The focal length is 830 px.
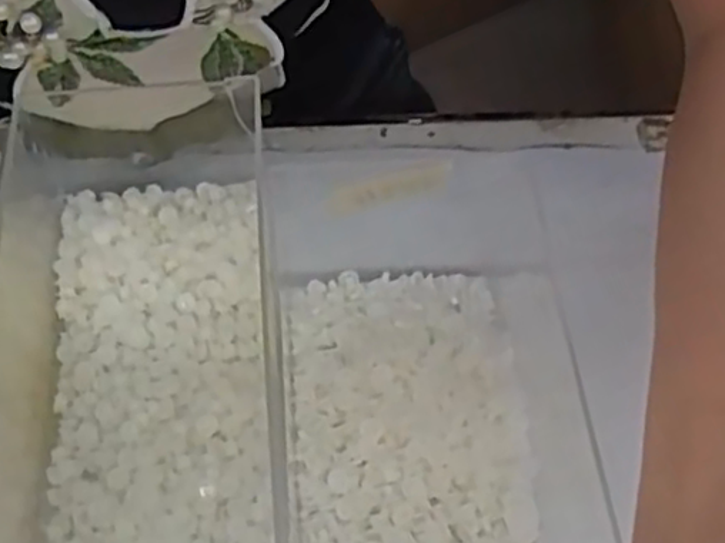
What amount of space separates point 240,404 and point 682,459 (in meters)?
0.161

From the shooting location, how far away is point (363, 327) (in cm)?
31.1

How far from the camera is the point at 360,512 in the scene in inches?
10.66

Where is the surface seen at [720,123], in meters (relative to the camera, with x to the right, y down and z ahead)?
(0.101, -0.042, 0.245)

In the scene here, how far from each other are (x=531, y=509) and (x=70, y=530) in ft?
0.508

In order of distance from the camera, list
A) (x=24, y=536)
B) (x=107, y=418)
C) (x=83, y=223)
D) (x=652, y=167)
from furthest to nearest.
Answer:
1. (x=652, y=167)
2. (x=83, y=223)
3. (x=107, y=418)
4. (x=24, y=536)

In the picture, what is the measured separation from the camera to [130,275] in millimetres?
315

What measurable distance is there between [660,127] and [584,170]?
40 mm

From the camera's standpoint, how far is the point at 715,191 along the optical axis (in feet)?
0.776

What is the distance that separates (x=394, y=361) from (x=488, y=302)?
0.053 metres

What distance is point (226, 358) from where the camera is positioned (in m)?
0.304

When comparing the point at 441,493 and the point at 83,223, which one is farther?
the point at 83,223

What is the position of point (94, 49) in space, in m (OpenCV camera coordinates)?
(-0.089, -0.074, 0.276)

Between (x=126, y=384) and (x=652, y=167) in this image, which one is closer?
(x=126, y=384)

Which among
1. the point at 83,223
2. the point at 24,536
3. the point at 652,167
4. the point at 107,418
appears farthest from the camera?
the point at 652,167

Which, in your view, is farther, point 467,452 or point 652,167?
point 652,167

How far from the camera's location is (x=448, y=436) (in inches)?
10.86

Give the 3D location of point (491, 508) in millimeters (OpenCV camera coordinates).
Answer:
(42, 78, 272)

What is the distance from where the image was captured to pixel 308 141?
14.80 inches

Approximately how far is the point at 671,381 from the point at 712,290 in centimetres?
2.8

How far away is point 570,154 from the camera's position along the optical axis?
1.251 feet

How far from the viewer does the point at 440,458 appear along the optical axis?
0.274 meters

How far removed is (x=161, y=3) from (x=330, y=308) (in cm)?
12.5
